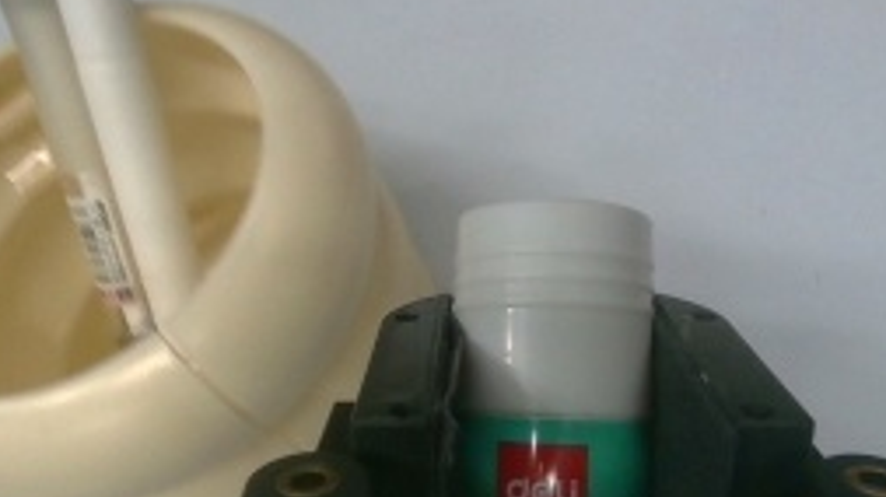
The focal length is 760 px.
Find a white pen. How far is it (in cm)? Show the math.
Position in the image: (110, 103)
Opposite edges: (91, 111), (154, 90)
Span in the image = sqrt((154 - 91)**2 + (111 - 90)**2) = 66 px
Real span ~ 1.2 cm
Depth = focal length * real span / span in the image = 760 * 1.2 / 66 = 13.8 cm
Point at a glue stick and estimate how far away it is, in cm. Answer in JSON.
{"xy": [551, 288], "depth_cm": 8.8}
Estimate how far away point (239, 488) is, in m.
0.144
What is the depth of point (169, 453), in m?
0.122
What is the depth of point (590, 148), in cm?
23.2
